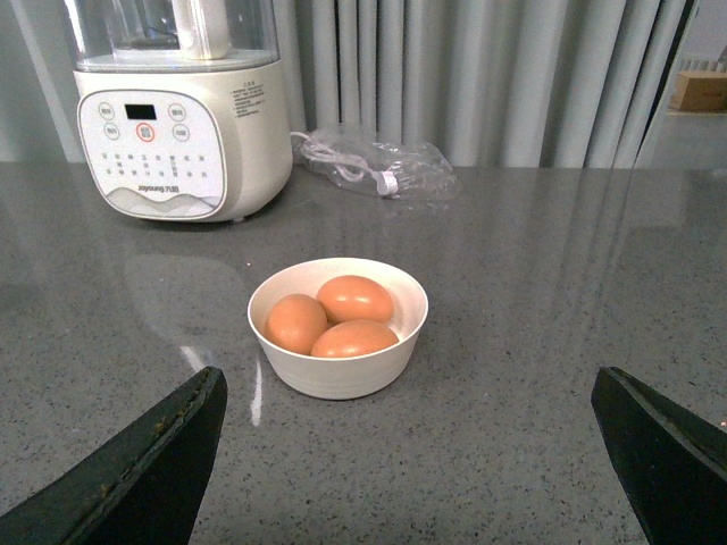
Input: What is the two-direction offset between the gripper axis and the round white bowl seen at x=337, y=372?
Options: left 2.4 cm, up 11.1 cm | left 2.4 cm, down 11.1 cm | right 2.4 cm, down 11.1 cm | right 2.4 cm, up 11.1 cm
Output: left 2.4 cm, down 11.1 cm
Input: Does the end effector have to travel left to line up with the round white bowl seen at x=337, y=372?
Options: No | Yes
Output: Yes
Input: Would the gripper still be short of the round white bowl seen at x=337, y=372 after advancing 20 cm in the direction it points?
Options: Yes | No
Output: No
